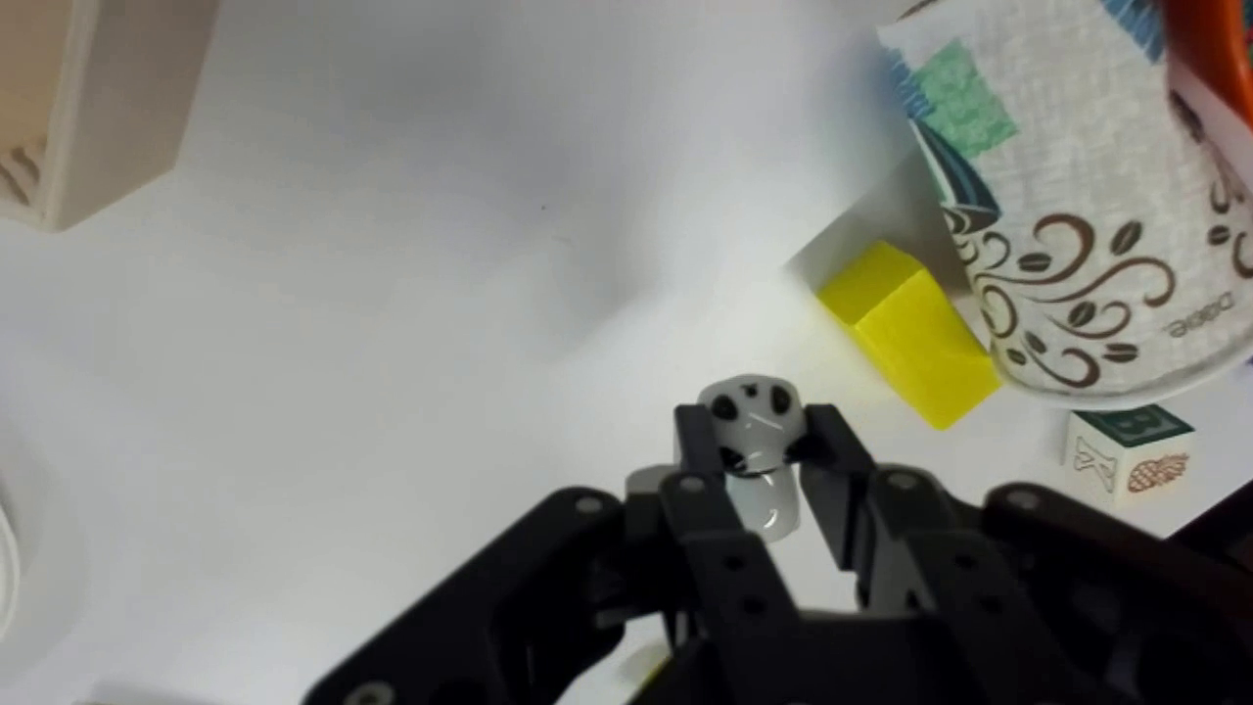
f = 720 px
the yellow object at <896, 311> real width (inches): 1.2
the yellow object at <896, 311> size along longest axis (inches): 2.5
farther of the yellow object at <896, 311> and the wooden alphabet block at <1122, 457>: wooden alphabet block
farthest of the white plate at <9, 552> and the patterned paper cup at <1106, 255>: white plate
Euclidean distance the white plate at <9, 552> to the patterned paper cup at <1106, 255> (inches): 13.1
